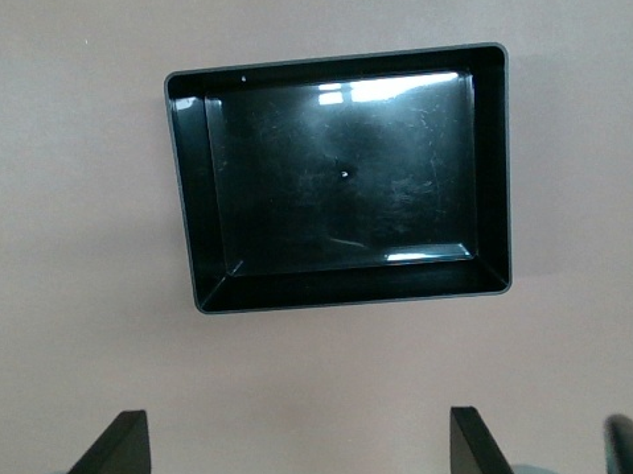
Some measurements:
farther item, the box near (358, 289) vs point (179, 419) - Point (179, 419)
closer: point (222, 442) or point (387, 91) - Point (387, 91)
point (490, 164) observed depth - 0.533 m
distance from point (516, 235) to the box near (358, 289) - 0.204 m
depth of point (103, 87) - 0.594 m
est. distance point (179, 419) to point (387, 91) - 0.492 m
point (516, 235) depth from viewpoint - 0.595 m
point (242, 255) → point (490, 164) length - 0.305 m
